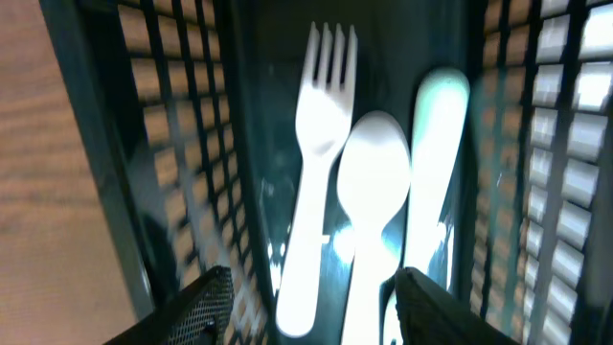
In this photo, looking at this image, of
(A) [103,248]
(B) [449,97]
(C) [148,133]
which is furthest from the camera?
(A) [103,248]

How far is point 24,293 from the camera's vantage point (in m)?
0.199

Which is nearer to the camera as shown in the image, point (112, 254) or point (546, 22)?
point (546, 22)

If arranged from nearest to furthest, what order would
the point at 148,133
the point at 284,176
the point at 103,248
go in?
the point at 148,133, the point at 284,176, the point at 103,248

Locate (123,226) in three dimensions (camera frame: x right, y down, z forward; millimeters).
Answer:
(-45, 13, 74)

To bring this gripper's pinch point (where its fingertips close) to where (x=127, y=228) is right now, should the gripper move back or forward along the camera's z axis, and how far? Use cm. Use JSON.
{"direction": "back", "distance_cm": 2.1}

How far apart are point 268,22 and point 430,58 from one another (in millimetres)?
73

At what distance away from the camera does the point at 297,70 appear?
14.0 cm

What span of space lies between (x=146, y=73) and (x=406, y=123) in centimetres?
10.8

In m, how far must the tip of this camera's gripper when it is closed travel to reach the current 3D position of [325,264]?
0.075

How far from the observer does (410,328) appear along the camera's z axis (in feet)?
0.244

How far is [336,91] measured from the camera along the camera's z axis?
0.139 m

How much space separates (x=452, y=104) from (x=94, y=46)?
0.407 ft

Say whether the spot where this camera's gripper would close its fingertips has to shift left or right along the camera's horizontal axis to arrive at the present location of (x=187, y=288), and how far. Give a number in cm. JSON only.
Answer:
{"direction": "left", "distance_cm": 2.9}

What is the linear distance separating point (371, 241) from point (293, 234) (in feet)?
0.131

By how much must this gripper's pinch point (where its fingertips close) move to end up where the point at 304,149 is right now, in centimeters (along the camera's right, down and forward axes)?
(-0.1, -4.5, 5.2)

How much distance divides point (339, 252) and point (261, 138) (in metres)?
0.072

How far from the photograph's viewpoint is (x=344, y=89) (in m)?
0.138

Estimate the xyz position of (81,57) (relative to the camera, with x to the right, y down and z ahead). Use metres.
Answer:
(-0.047, -0.024, 0.063)

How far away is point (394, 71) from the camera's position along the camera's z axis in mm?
138

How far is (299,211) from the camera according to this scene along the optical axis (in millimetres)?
156

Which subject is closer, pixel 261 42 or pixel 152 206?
pixel 152 206

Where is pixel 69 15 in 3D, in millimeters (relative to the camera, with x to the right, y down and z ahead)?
(-47, -31, 61)

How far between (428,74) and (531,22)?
0.041 m

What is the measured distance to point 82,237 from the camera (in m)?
0.183

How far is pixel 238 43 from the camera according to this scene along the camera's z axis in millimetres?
139
